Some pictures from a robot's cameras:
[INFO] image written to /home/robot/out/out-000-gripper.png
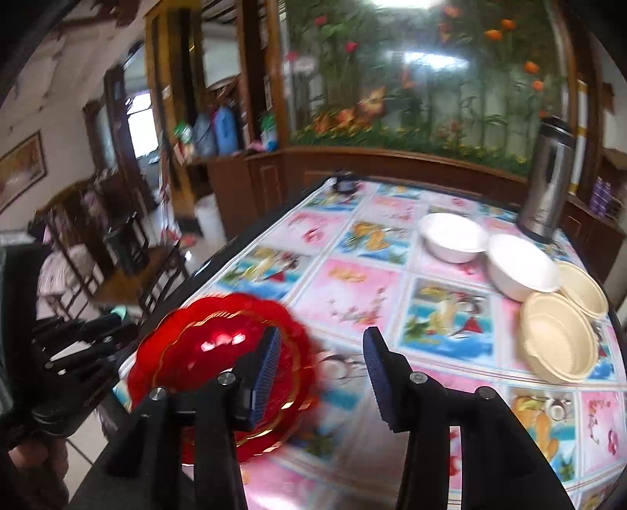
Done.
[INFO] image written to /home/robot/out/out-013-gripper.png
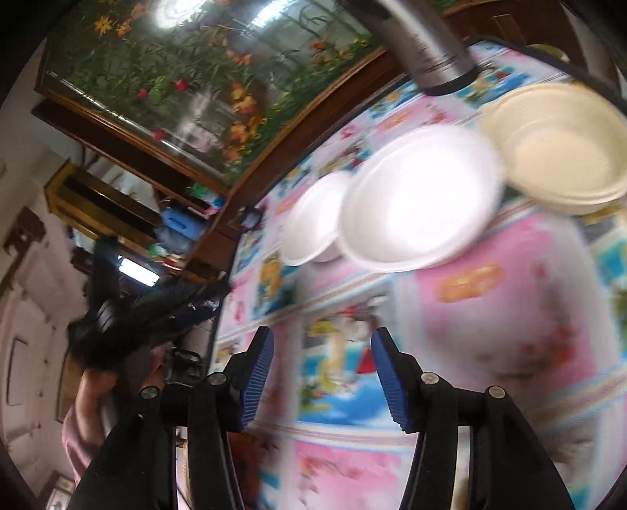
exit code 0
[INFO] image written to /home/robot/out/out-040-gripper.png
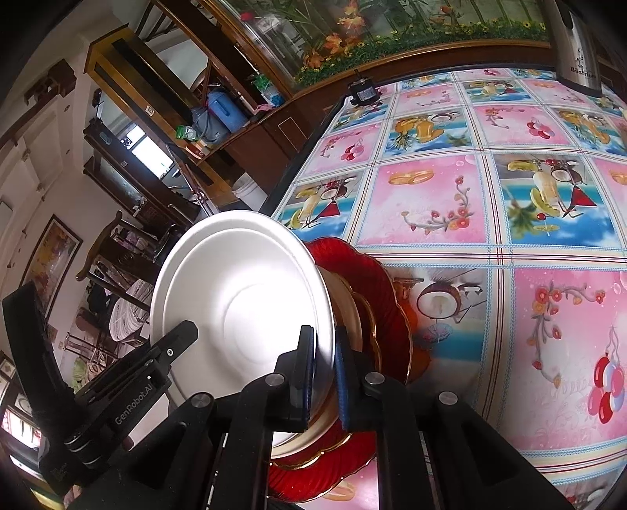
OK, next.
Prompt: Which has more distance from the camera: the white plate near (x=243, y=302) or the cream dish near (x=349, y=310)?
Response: The white plate.

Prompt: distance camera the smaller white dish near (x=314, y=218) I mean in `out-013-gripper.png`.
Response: 12.6 in.

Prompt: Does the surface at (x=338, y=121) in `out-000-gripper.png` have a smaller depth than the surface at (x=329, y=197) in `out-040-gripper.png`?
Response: Nope.

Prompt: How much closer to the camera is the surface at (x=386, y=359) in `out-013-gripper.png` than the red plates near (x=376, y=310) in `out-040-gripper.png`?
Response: 1.7 in.

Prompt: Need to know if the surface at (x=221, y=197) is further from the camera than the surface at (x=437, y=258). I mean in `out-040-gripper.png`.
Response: Yep.

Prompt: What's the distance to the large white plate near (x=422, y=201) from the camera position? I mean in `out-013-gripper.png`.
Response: 8.2 in.

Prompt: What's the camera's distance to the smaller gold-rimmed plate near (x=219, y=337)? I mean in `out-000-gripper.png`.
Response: 10.2 in.

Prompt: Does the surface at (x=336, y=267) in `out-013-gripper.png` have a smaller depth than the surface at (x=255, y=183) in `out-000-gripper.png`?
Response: Yep.

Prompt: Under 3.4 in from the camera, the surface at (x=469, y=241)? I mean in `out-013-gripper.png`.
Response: Nope.

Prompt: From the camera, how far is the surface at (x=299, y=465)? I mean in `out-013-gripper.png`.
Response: 7.3 in.

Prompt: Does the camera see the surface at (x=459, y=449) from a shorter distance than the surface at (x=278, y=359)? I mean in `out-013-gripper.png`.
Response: Yep.

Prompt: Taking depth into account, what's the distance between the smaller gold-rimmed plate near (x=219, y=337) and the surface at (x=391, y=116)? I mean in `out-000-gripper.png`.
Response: 53.8 in.

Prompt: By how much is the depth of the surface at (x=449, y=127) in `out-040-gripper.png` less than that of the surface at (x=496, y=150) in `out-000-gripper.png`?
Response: 27.5 in.

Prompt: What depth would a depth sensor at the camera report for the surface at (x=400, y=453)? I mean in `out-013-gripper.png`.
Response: 5.2 in.

